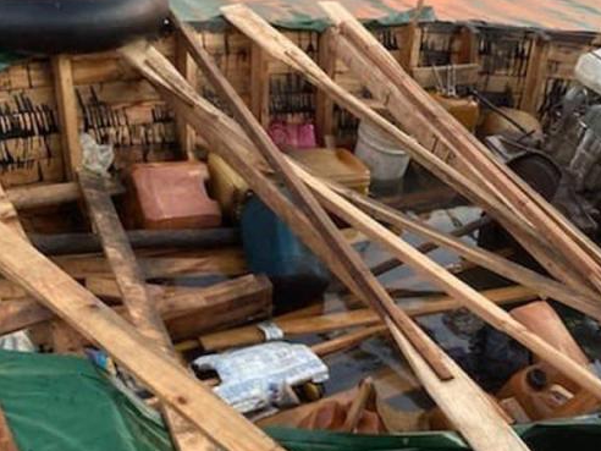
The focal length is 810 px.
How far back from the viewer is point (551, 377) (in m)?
5.38

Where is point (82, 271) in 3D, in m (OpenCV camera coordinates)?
(-1.49, 0.32, 5.64)

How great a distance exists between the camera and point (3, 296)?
439 centimetres

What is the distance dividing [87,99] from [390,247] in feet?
9.69

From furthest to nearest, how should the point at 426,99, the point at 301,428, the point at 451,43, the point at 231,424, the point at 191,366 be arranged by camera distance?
the point at 451,43, the point at 426,99, the point at 191,366, the point at 301,428, the point at 231,424

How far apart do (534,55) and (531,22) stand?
5.49m

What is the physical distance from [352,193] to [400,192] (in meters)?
2.11

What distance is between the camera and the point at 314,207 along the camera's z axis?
4994mm

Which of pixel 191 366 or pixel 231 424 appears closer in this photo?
pixel 231 424

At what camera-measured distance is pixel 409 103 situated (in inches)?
251

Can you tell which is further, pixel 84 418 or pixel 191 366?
pixel 191 366

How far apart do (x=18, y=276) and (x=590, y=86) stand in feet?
16.9

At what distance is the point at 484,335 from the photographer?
19.6 ft

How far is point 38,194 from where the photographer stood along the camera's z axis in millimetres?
6108

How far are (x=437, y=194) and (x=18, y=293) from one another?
174 inches

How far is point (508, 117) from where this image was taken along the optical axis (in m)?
8.26

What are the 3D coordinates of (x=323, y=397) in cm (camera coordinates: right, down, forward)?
(15, 111, 521)

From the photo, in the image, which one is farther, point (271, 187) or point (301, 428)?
point (271, 187)

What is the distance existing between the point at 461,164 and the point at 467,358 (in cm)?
144

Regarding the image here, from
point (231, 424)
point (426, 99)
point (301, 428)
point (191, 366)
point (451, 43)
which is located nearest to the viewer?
point (231, 424)

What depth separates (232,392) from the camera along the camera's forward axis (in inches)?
188

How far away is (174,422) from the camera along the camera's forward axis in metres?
3.89

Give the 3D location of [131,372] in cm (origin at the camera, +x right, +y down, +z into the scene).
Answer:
(-78, 68, 378)
